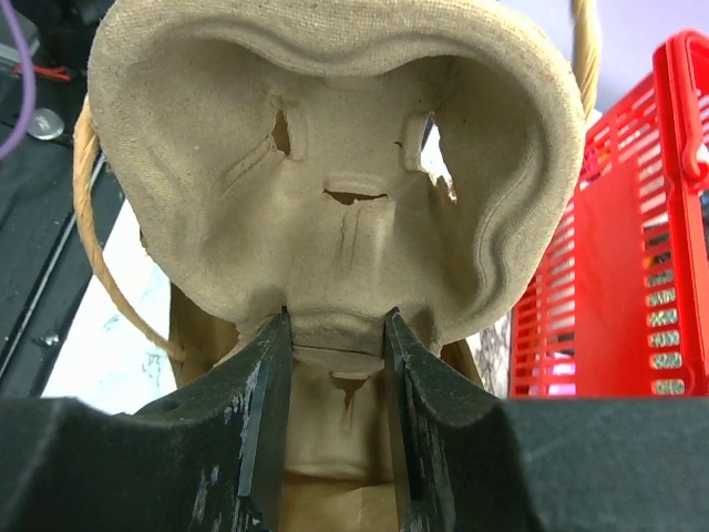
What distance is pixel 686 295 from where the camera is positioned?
0.291m

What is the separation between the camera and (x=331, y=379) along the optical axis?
16.6 centimetres

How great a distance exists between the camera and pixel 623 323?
0.346m

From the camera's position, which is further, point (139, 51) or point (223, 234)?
point (223, 234)

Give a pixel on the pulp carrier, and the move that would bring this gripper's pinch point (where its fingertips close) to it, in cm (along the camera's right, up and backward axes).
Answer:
[331, 167], offset (-0.3, 5.3, 0.3)

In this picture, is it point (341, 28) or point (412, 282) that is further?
point (412, 282)

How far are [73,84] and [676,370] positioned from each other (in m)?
0.554

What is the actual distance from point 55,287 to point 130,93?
34.8cm

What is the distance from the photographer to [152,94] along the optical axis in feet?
0.300

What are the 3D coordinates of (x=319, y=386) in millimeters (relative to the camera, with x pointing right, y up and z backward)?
(-14, -45, -166)

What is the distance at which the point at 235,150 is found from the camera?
125mm

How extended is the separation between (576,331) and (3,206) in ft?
1.677

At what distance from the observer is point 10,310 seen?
0.345m

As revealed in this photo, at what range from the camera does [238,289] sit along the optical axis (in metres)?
0.135

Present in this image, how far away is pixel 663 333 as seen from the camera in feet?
1.017

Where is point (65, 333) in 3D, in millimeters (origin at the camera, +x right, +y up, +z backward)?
(-240, -53, -355)

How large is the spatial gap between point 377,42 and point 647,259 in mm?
349

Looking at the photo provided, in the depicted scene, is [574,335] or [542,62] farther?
[574,335]
